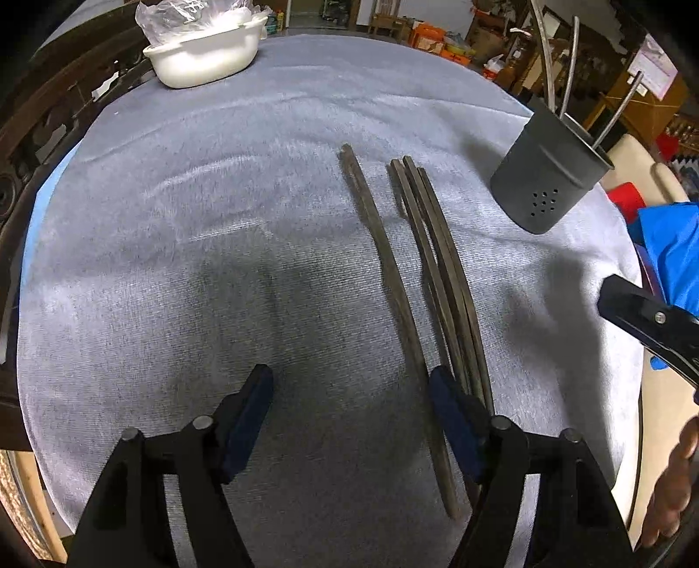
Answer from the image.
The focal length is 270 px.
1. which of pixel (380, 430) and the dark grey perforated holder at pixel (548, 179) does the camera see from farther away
the dark grey perforated holder at pixel (548, 179)
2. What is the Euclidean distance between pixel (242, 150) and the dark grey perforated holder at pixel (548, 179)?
0.237 metres
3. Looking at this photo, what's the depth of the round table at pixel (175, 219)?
0.145 metres
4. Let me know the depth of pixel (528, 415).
0.130 metres
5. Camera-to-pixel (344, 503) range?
0.100 metres
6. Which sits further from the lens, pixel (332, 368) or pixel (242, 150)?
pixel (242, 150)
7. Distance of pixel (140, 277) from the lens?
0.126 metres
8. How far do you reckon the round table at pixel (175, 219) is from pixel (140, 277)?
0.045 metres
